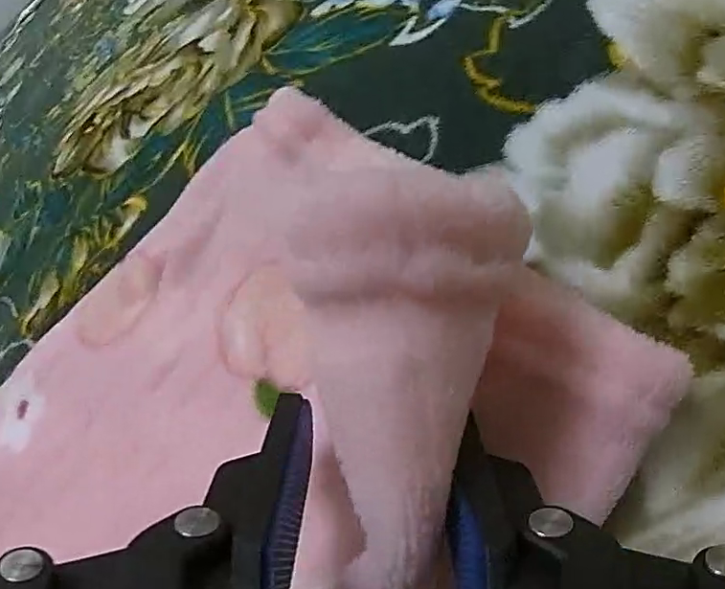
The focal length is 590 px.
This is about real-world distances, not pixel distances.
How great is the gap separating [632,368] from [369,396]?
56mm

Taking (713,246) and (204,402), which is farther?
(204,402)

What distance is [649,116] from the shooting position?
155mm

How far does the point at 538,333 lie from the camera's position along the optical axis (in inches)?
4.90

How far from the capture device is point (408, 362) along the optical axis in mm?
103

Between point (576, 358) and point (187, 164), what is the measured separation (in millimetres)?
224

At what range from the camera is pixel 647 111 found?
0.16 metres

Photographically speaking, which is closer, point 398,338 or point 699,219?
point 398,338

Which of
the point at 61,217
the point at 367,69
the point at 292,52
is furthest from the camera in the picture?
the point at 61,217

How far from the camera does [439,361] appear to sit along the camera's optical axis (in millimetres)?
104

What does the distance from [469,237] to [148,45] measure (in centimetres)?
42.2

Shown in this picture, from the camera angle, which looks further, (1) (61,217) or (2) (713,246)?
(1) (61,217)

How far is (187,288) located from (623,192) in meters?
0.14

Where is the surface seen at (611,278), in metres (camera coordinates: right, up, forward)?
(0.064, 0.003, 0.142)

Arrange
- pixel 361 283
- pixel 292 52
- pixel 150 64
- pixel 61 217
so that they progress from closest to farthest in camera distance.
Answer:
pixel 361 283 < pixel 292 52 < pixel 61 217 < pixel 150 64

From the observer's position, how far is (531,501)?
86 mm

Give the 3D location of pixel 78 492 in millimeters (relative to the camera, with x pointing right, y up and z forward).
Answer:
(-94, -67, 171)

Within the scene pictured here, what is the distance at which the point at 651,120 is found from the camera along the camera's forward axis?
0.509 feet

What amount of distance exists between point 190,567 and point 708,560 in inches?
2.81

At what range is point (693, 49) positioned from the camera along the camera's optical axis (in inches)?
6.21

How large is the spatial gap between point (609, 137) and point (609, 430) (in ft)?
0.30

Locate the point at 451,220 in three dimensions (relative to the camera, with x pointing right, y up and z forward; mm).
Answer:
(17, 14, 109)

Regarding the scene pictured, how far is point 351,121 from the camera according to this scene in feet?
0.75
